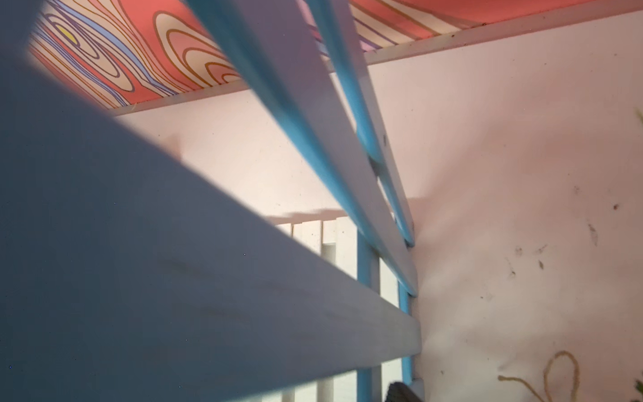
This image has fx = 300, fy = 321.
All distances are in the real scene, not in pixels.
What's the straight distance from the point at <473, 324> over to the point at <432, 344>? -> 3.1cm.
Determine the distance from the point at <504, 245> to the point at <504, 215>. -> 2.1cm.
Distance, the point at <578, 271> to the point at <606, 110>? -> 11.1cm.
